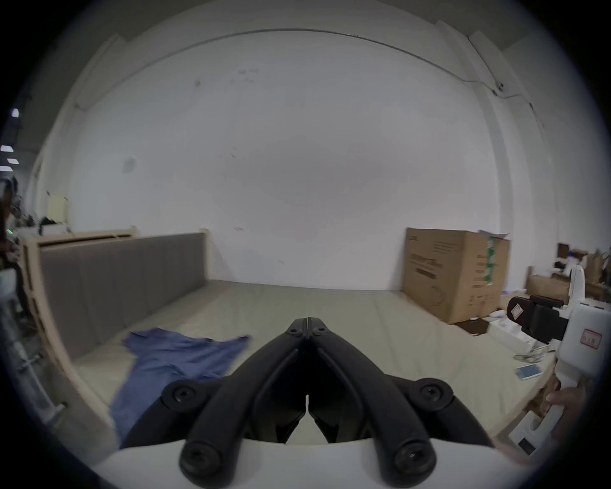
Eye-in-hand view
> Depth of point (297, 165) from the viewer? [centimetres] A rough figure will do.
It's roughly 121 centimetres from the lens.
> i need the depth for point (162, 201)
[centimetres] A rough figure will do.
120 centimetres.
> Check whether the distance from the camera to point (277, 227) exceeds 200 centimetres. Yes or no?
no
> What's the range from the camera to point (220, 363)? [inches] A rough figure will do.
Close to 18 inches.
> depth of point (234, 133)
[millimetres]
Point (234, 133) sits about 1166 millimetres away.
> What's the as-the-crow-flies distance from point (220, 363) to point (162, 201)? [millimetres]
The distance is about 1420 millimetres.
